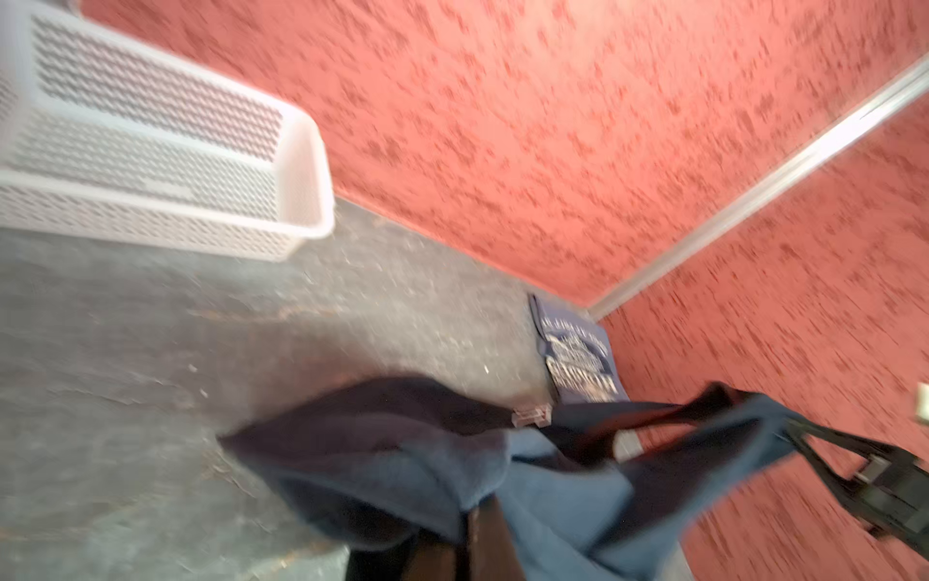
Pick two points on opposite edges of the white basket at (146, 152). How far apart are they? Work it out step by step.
Physical span ≈ 24.7 cm
Edge pixels: (150, 244), (173, 56)
Span in pixels = sqrt((173 - 150)^2 + (244 - 56)^2) = 189 px
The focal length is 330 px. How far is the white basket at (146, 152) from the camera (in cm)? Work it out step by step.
Distance from the camera = focal length * physical span / span in pixels = 330 * 24.7 / 189 = 43.1 cm
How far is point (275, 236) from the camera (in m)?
0.412
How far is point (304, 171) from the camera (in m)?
0.513
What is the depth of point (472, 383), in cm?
57.0
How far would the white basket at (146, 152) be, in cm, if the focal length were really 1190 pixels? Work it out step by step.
Distance from the camera = focal length * physical span / span in pixels = 1190 * 24.7 / 189 = 155.5 cm
